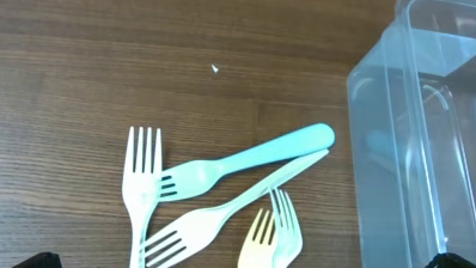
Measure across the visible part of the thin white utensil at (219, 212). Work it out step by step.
Actual size ≈ 14.6 cm
Edges: (146, 262), (308, 154)
Size in pixels = √((308 − 146)² + (262 − 154)²) = 195 px
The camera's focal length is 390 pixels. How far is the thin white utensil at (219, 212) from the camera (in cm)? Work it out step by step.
Depth = focal length × actual size ÷ size in pixels = 390 × 14.6 ÷ 195 = 29.2 cm
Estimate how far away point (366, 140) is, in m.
0.30
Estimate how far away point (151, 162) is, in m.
0.28
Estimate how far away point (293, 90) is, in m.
0.33
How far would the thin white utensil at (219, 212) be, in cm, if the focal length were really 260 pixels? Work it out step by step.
Depth = focal length × actual size ÷ size in pixels = 260 × 14.6 ÷ 195 = 19.5 cm
